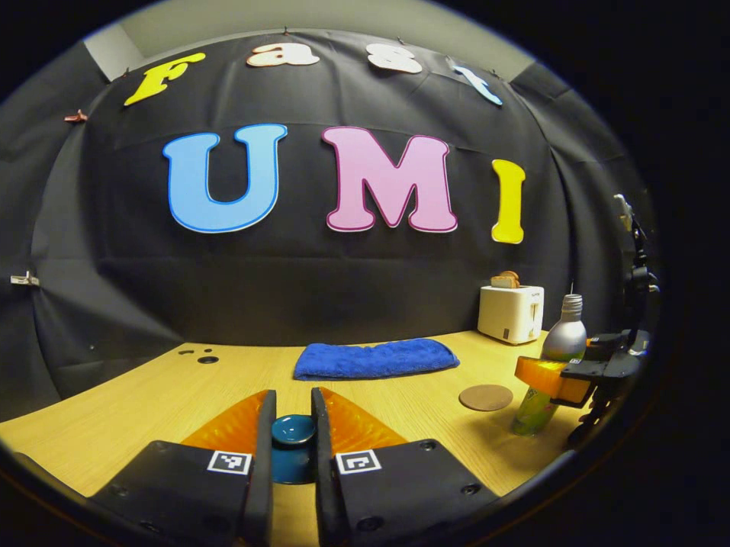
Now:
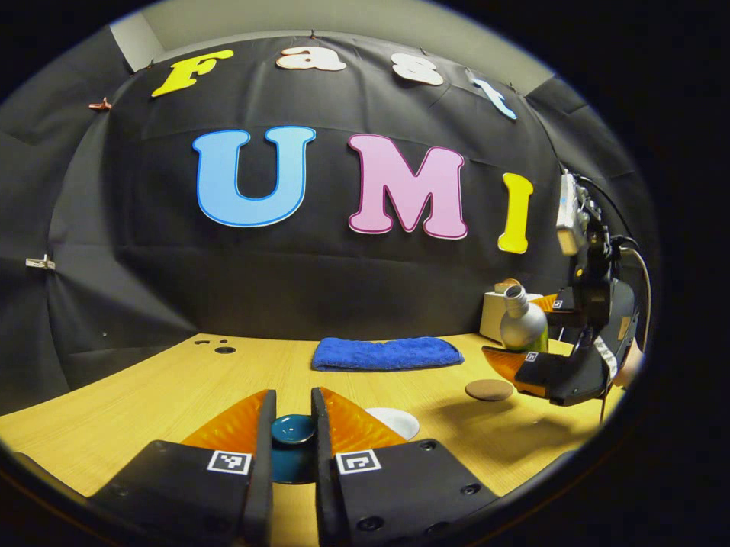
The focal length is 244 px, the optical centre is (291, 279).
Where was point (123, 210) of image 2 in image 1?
[101, 223]
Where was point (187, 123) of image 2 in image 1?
[157, 130]
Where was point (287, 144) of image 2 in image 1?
[257, 143]
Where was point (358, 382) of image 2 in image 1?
[341, 392]
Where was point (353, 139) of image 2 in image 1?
[327, 133]
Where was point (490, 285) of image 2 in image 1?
[486, 279]
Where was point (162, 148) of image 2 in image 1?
[135, 157]
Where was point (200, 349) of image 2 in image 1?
[184, 359]
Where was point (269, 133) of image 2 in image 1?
[239, 133]
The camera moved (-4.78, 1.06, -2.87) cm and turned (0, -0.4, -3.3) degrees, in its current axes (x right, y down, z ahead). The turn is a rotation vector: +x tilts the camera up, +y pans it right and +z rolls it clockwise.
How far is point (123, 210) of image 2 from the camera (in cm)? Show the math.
In image 1: (101, 223)
Lens distortion: too large to triangulate
Depth ≈ 58.9 cm
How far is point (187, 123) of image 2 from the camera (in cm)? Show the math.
In image 1: (157, 130)
Lens distortion: too large to triangulate
Depth ≈ 55.1 cm
